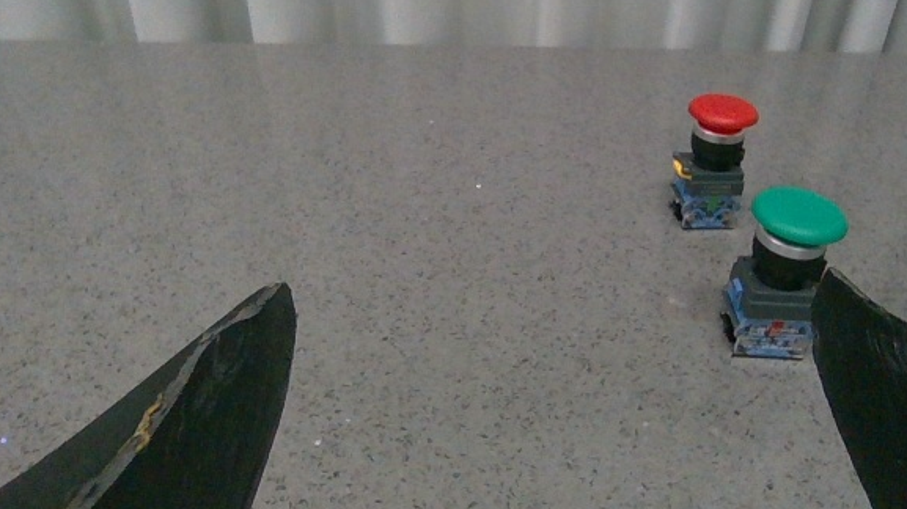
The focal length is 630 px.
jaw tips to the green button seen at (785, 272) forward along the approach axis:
13.2 centimeters
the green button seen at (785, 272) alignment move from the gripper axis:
right: 12.0 centimeters, down: 10.4 centimeters
